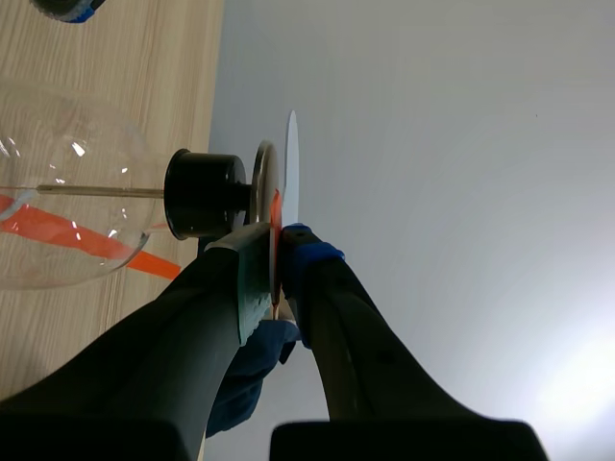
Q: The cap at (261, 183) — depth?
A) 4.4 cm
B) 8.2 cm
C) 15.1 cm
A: C
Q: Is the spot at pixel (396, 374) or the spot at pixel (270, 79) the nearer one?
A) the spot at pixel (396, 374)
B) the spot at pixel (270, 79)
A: A
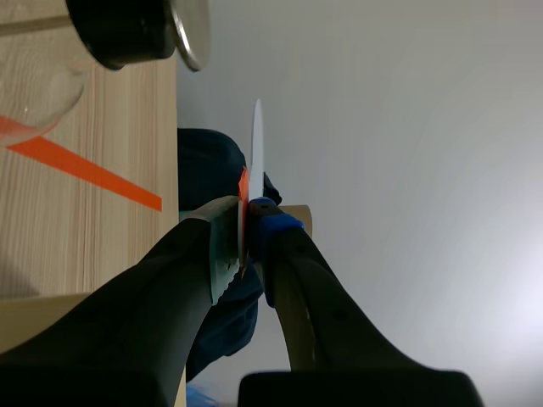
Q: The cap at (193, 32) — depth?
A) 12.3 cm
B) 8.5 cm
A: A
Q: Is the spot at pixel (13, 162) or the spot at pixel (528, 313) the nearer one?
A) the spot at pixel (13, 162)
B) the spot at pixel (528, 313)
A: A
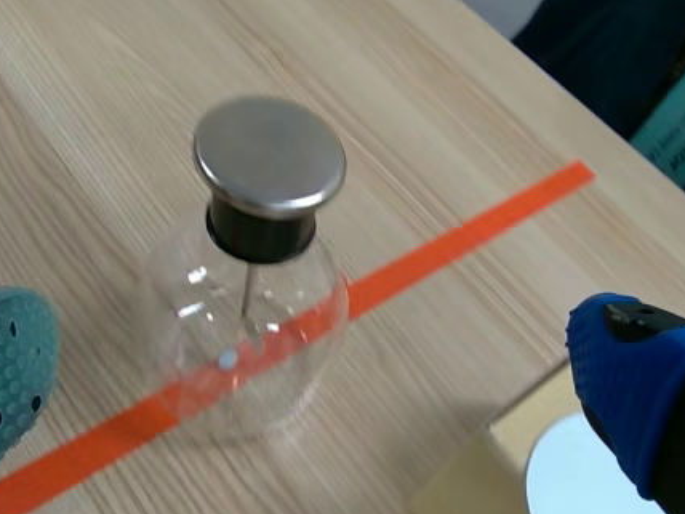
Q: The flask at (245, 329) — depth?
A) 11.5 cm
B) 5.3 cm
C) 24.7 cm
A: C
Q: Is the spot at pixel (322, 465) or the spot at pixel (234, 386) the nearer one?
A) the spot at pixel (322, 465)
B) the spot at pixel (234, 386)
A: B
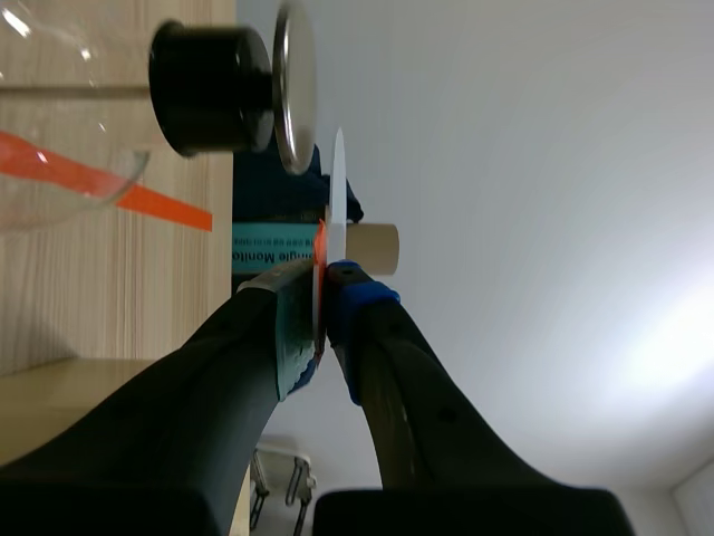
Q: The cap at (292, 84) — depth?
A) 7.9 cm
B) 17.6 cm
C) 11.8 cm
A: C
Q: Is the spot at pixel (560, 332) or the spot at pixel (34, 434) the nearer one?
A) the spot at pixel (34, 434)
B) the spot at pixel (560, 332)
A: A
